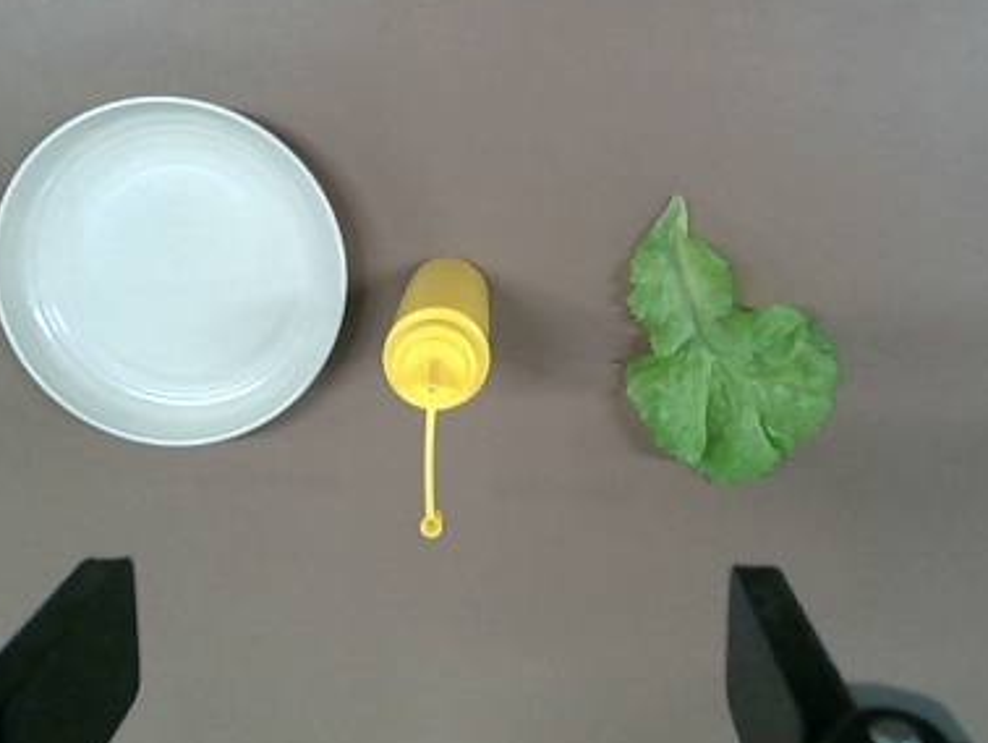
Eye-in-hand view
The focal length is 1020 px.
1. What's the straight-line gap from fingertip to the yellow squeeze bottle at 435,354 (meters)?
0.278 meters
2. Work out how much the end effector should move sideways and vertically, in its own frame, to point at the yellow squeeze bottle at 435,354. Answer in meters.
0.018 meters left; 0.030 meters down
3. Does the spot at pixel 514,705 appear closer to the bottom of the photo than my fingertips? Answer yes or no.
Yes
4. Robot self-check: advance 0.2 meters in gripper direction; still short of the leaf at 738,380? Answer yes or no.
Yes
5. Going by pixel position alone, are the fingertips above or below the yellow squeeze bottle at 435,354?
Below
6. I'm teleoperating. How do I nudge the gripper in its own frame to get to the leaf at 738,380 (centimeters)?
14.8 centimeters right; 8.1 centimeters down; 41.6 centimeters forward
